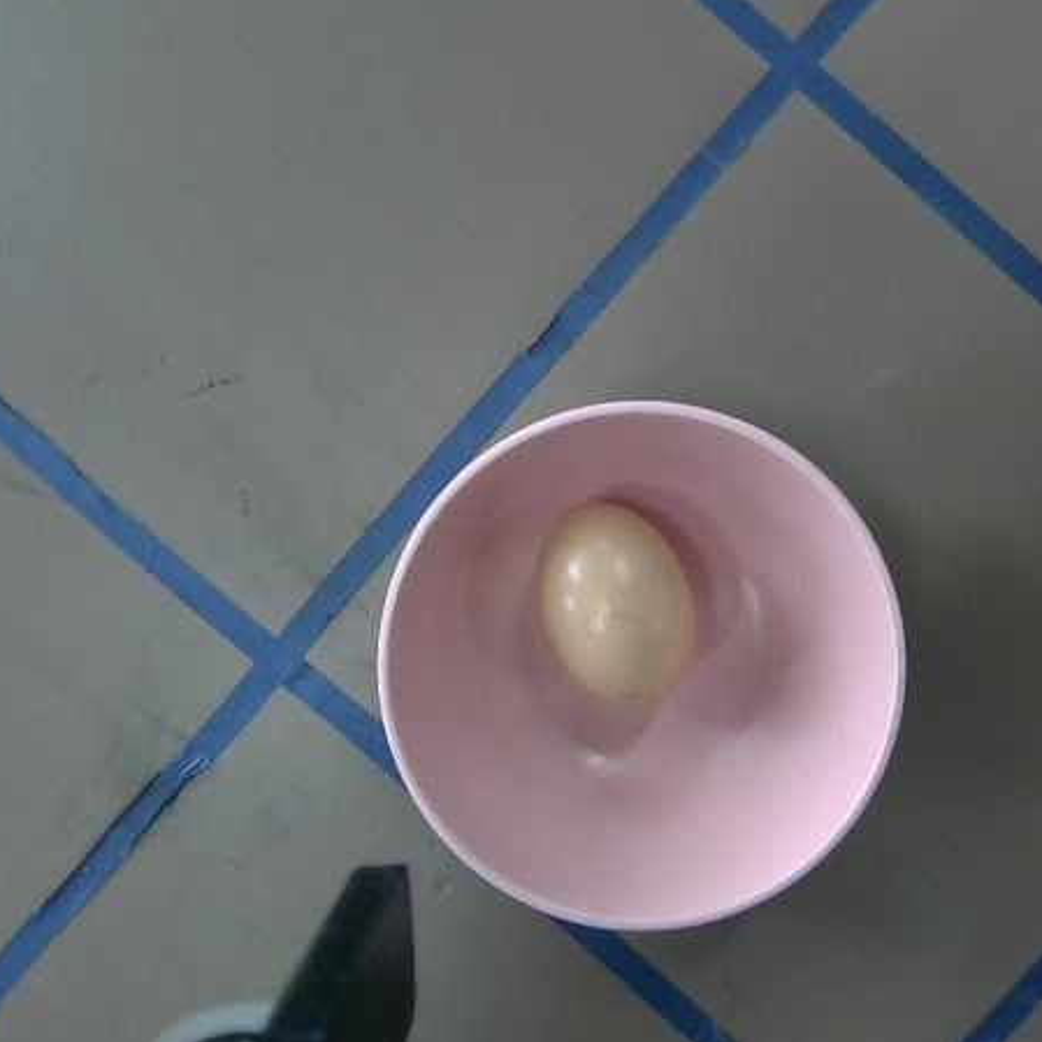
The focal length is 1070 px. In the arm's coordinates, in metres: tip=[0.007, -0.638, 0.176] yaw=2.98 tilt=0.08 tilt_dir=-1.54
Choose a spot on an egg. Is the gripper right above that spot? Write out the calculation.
Egg: pixel (613, 585)
Spot straight below the gripper: (699, 677)
Offset right in the image ~ -0.024 m
Offset up in the image ~ 0.031 m
Image right, in the arm's axes = (cos(yaw), sin(yaw)) = (cos(2.98), sin(2.98)) = (-0.987, 0.161)
Image up, in the arm's axes = (-sin(yaw), cos(yaw)) = (-0.161, -0.987)
Move = offset right * image right + offset up * image up = -0.024 * (-0.987, 0.161) + 0.031 * (-0.161, -0.987) = (0.019, -0.034) m
Target = tip + move = (0.007, -0.638) + (0.019, -0.034) = (0.026, -0.672) m
Distance to move = sqrt(0.019**2 + (-0.034)**2) = 0.039 m
Lined up (within 0.02 m)? 0.039 >= 0.02, so no
